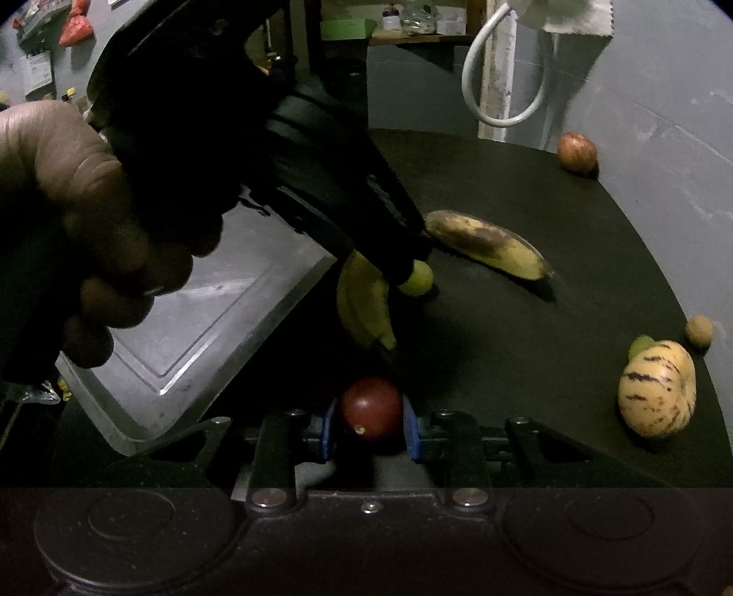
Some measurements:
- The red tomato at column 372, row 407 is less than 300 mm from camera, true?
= Yes
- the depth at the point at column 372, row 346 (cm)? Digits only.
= 18.5
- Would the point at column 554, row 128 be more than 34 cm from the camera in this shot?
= Yes
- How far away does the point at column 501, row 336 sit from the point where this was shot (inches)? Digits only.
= 8.1
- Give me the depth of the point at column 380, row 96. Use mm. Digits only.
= 988
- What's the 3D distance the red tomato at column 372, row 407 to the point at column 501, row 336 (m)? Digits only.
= 0.113
